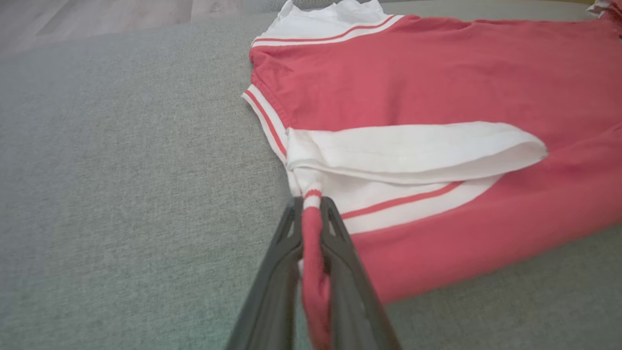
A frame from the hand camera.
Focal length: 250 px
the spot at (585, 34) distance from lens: 27.2 cm
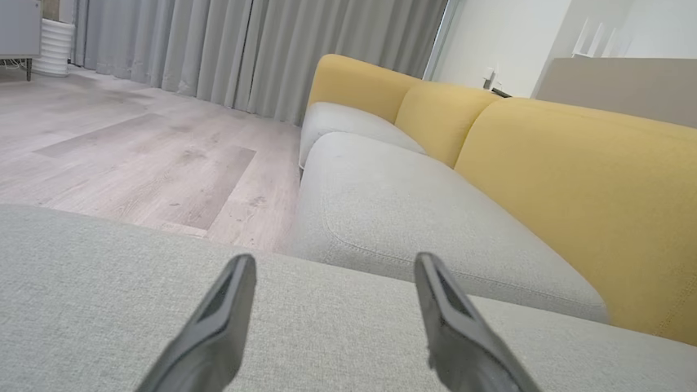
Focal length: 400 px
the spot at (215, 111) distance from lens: 318.6 cm
